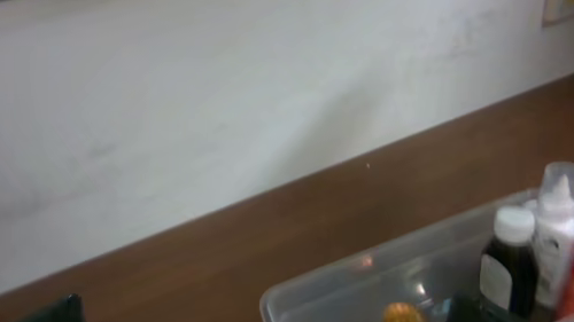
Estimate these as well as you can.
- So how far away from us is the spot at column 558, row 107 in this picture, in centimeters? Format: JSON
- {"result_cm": 75.8}
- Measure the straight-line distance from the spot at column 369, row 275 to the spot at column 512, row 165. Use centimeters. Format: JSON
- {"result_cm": 40.1}
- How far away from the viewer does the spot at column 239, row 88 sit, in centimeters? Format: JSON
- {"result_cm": 58.8}
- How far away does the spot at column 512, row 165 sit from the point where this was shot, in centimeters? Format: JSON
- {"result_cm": 60.8}
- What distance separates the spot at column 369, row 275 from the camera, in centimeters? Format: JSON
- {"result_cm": 34.2}
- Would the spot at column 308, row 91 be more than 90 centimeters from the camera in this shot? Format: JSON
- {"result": false}
